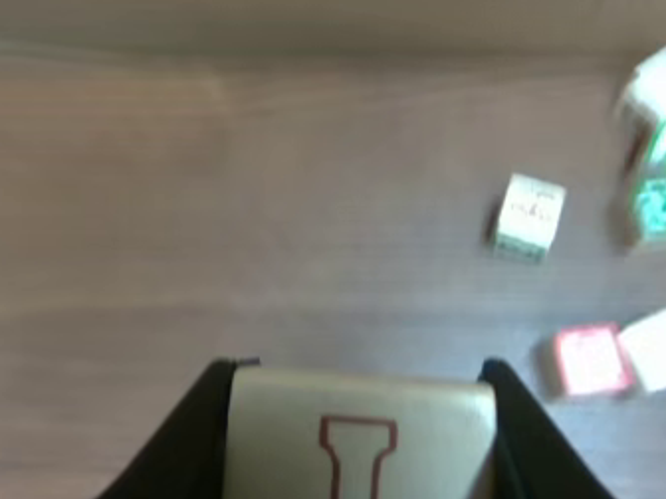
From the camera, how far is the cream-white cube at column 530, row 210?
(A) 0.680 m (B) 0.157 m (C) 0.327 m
C
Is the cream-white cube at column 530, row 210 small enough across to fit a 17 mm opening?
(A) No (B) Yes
A
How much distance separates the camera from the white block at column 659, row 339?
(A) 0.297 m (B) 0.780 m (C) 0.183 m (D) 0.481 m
A
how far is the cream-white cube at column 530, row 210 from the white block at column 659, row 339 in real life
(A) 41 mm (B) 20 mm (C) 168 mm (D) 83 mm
D
